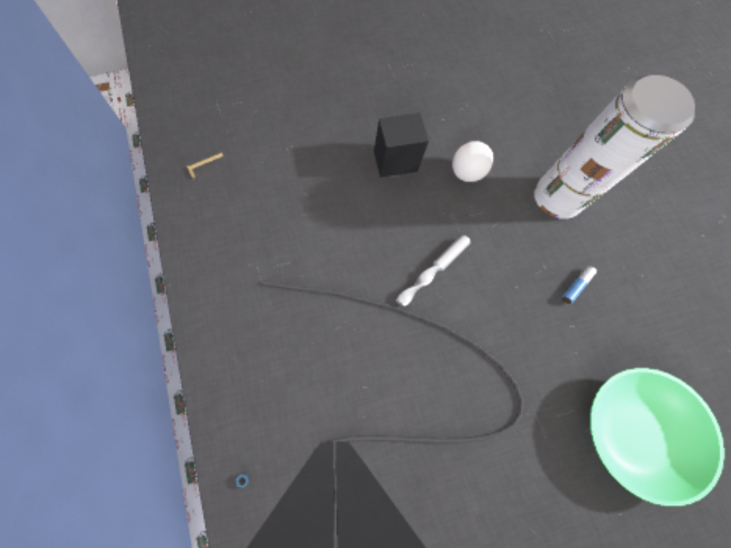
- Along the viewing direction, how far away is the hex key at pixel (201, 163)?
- Its depth is about 40.3 cm.
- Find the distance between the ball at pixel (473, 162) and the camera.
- 39.5 cm.
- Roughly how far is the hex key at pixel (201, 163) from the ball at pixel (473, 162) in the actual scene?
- I get 28.9 cm.
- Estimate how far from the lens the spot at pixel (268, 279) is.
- Depth: 36.6 cm.
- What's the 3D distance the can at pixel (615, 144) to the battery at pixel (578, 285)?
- Close to 13.0 cm.
